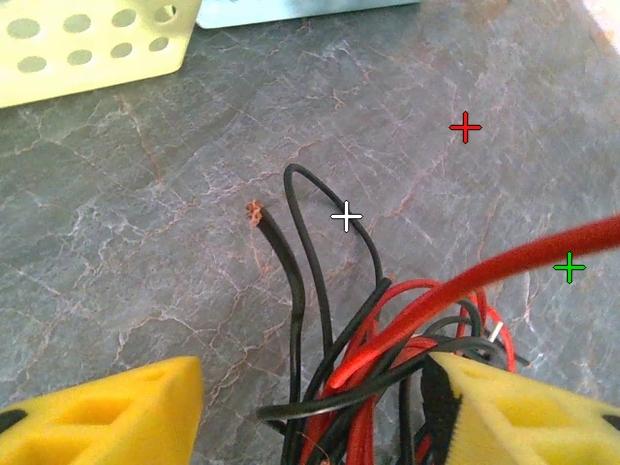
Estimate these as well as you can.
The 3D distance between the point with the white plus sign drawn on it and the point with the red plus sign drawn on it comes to 12.6 centimeters.
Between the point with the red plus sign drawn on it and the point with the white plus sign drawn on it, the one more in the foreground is the point with the white plus sign drawn on it.
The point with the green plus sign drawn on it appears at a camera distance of 24.8 centimeters.
